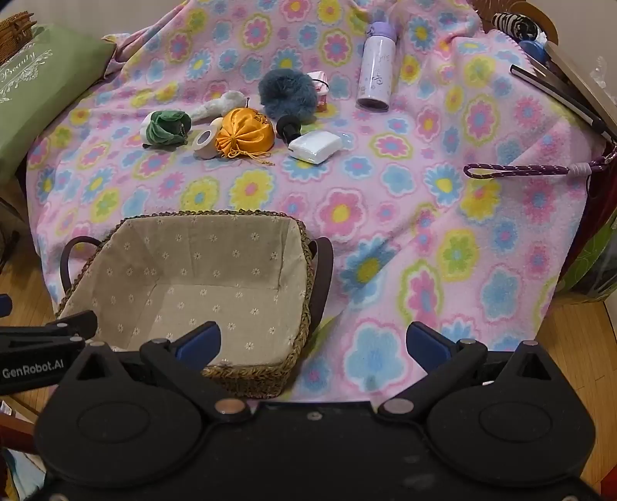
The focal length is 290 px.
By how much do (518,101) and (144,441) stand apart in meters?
0.384

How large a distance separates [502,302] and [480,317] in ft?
0.100

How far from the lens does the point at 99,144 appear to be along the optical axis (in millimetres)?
410

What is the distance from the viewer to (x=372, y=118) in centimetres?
47.0

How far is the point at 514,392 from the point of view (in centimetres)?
5.1

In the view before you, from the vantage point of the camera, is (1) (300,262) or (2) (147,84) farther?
(2) (147,84)

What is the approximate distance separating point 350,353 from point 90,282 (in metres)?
0.275

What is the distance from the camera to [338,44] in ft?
1.517

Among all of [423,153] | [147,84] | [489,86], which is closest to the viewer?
[489,86]

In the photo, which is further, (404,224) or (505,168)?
(404,224)

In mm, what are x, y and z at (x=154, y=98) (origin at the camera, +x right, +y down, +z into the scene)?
(-348, -337, 481)

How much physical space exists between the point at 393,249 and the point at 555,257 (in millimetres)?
180

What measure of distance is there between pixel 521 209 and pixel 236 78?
1.811 feet

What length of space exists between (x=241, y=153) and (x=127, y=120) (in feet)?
1.116

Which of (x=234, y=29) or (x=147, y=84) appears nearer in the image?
(x=234, y=29)

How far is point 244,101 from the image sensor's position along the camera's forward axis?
1.473 feet

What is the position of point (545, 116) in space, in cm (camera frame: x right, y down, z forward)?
(23.3, -14.1, 19.7)

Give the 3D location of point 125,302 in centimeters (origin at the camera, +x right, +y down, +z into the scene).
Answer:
(-22.7, 5.6, 28.5)

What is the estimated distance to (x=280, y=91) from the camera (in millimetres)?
418

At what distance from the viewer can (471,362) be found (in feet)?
0.232

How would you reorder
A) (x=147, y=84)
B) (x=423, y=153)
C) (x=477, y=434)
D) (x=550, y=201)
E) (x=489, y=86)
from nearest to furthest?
1. (x=477, y=434)
2. (x=550, y=201)
3. (x=489, y=86)
4. (x=423, y=153)
5. (x=147, y=84)

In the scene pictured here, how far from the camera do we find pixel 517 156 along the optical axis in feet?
0.772

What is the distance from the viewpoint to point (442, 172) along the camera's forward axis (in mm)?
369
